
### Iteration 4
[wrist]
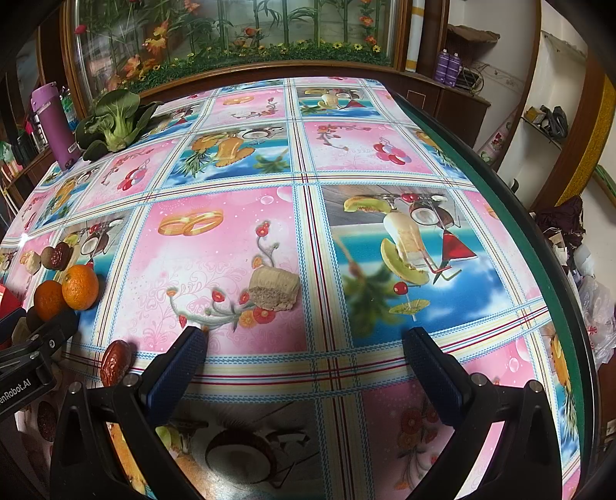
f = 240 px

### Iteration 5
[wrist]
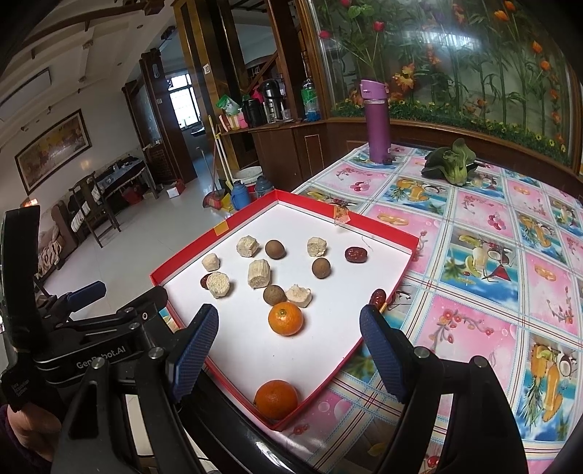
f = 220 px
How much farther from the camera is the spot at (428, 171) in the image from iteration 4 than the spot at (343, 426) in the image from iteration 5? 7.3 centimeters
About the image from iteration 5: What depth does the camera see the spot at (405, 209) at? 34.1 centimeters
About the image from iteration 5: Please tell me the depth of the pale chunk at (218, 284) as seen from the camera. 24.8 centimeters
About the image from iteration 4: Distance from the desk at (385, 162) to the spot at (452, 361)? 19.4 centimeters
